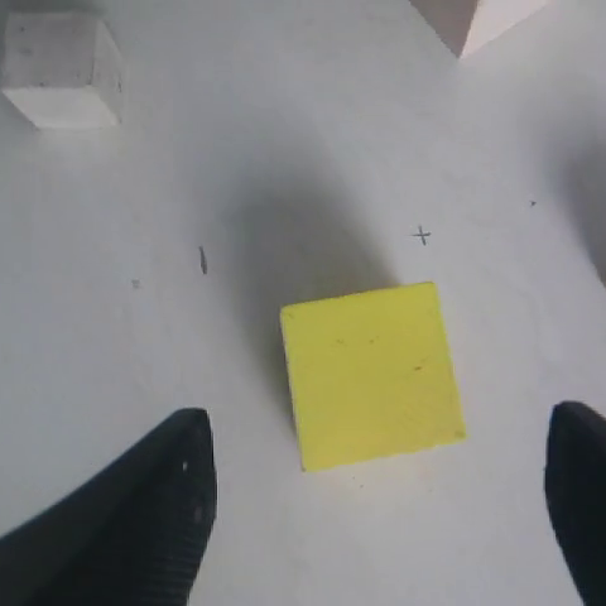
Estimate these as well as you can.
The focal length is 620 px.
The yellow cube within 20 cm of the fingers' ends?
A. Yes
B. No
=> A
